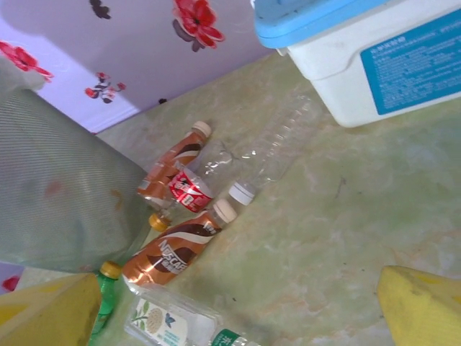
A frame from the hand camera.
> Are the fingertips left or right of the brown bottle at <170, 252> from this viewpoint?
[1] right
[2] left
1
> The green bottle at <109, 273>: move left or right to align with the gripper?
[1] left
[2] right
2
